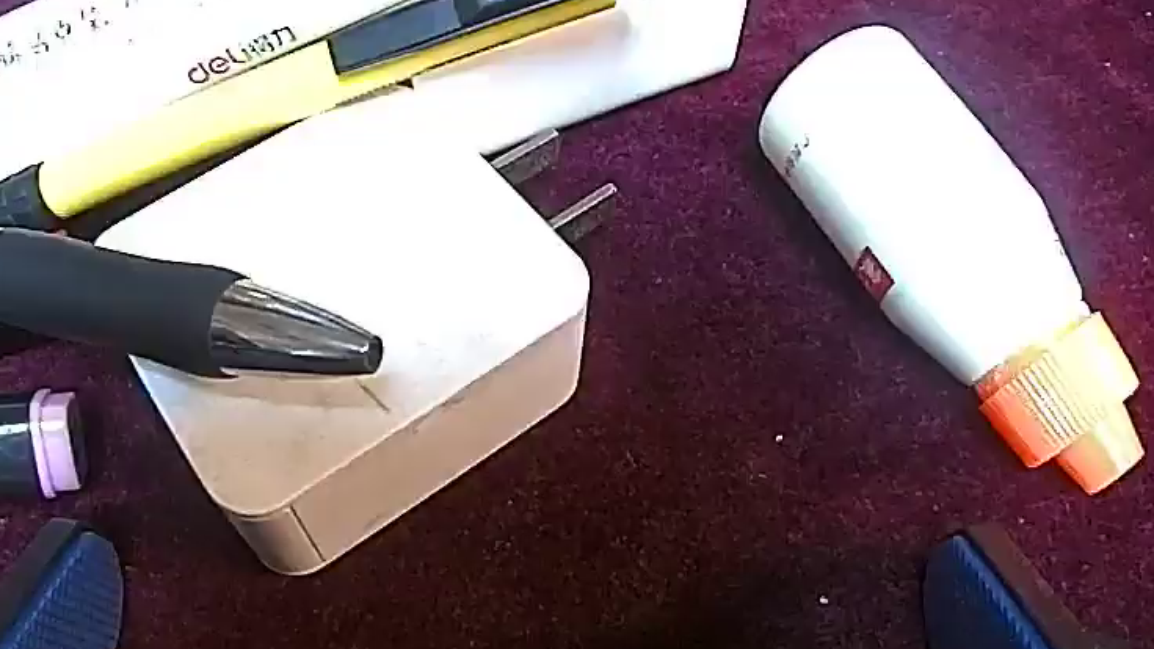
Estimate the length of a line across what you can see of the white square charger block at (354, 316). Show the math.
Actual span ≈ 4.8 cm
Edge pixels: (249, 153), (458, 476)
Span in the image = √((458 - 249)² + (476 - 153)²) = 385 px
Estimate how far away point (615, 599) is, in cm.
11.1
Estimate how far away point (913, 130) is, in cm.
12.3
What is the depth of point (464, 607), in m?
0.111
